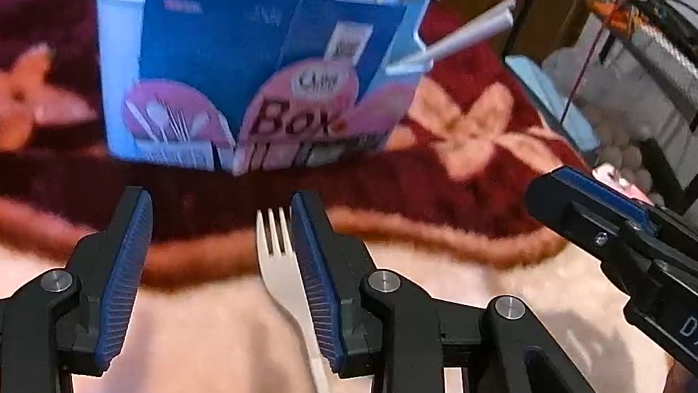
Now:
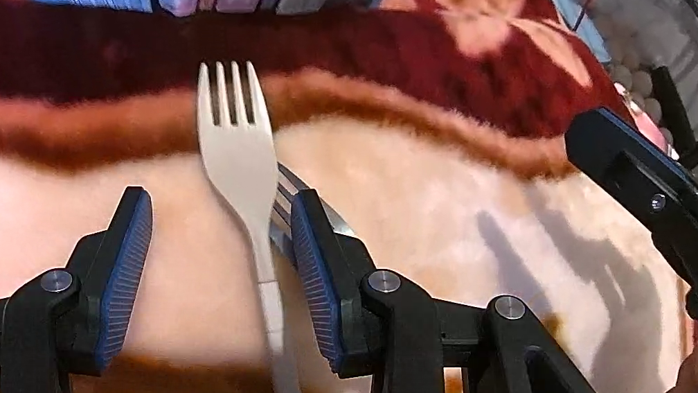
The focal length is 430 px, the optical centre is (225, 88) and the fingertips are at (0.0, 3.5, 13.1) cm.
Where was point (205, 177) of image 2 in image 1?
[265, 291]
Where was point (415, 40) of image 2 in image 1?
[414, 173]
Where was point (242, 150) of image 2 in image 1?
[290, 270]
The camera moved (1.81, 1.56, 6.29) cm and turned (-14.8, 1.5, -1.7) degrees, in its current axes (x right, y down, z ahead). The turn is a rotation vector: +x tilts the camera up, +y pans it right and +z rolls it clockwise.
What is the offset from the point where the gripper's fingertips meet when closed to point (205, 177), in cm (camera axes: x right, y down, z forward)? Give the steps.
In image 1: (265, 291)
Lens distortion: too large to triangulate
Estimated depth: about 13.9 cm
Right of the camera = (x - centre x) * depth / focal length = (205 - 225) * 13.9 / 430 = -0.6 cm
Down from the camera = (y - centre y) * depth / focal length = (177 - 88) * 13.9 / 430 = 2.9 cm
From the fingertips = (right, down, depth) - fingertips = (-0.6, 2.9, 13.9) - (0.0, 3.5, 13.1) = (-0.6, -0.6, 0.8) cm
Between the fingers? maybe
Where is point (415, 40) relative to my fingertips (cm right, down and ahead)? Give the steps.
In image 1: (414, 173)
Lens distortion: too large to triangulate
Estimated depth: about 20.1 cm
Right of the camera: about 9.6 cm
Down from the camera: about -2.4 cm
From the fingertips = (right, down, depth) - fingertips = (9.6, -2.4, 20.1) - (0.0, 3.5, 13.1) = (9.6, -5.9, 7.0) cm
Between the fingers? no
